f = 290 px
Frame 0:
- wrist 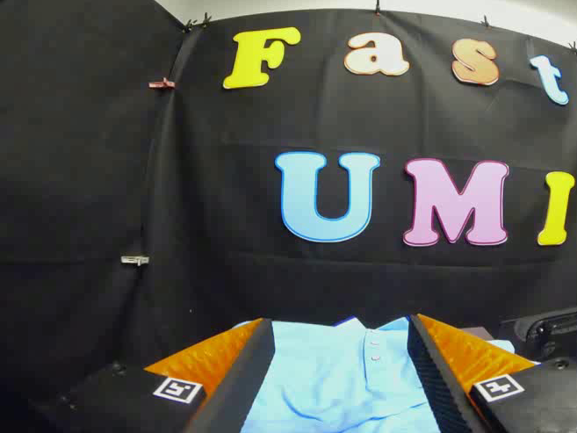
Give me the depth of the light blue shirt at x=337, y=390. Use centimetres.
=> 24.6
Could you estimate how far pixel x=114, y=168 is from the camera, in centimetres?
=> 79.5
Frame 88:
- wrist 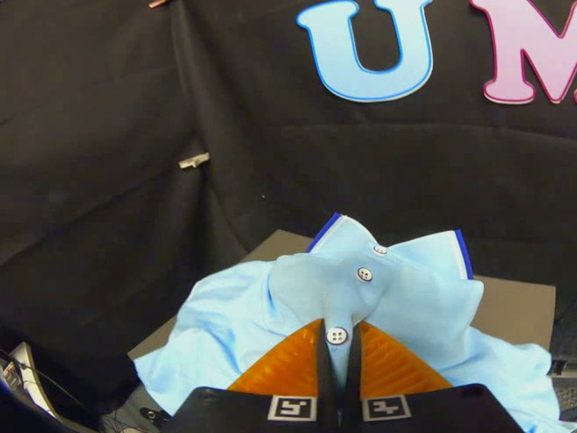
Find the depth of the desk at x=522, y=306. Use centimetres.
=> 19.8
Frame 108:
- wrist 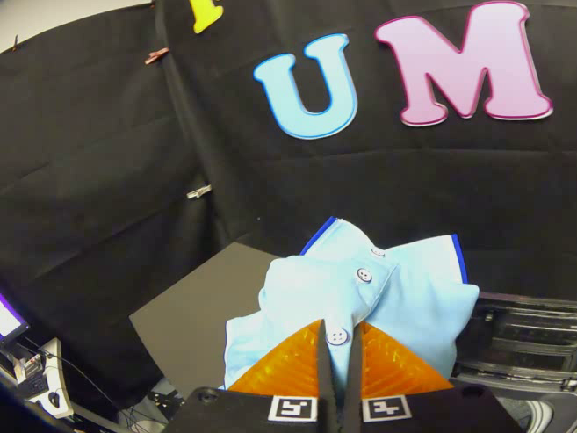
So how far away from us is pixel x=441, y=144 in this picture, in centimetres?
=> 61.8
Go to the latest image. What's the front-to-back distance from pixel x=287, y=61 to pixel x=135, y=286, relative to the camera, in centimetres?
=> 35.6
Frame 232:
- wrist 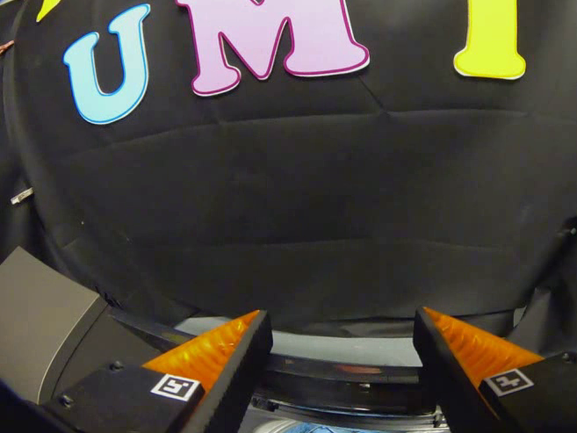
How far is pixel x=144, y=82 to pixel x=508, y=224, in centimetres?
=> 95.6
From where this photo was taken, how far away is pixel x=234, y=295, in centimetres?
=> 92.2
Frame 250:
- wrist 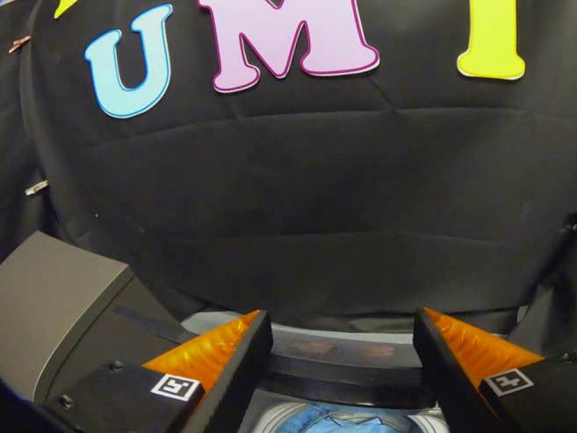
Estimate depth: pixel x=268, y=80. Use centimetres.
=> 51.7
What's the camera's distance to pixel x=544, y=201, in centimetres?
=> 48.7
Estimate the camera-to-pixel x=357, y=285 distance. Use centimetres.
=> 79.5
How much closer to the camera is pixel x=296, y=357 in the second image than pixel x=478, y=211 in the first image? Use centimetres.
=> 68.3
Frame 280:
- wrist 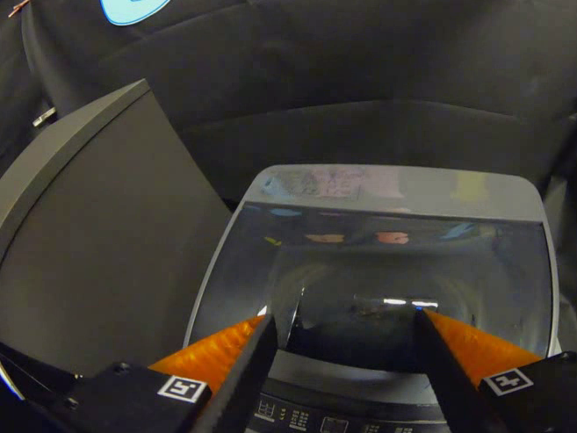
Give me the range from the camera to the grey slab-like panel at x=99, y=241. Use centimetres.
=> 23.2
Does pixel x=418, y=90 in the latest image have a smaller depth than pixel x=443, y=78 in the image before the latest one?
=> no
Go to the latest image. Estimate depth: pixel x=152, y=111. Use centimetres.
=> 27.4
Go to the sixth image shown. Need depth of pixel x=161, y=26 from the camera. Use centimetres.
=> 54.6
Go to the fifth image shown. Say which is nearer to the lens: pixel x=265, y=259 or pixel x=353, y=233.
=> pixel x=353, y=233
